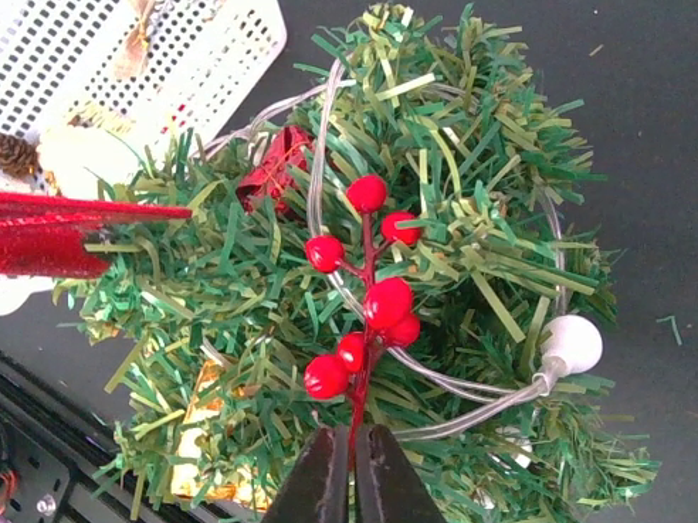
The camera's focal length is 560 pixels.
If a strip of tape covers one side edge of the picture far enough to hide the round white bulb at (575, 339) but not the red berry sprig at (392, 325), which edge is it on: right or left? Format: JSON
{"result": "right"}
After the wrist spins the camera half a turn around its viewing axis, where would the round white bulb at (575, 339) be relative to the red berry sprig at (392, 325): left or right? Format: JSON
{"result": "left"}
